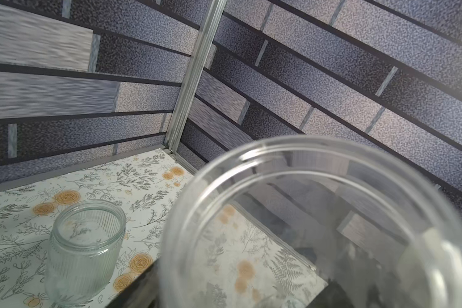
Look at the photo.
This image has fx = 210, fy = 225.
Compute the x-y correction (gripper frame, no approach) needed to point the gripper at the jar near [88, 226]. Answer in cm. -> It's 22.4 cm left and 12.3 cm down in the gripper's frame.
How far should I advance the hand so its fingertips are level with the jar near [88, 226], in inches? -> 5.4 in forward.
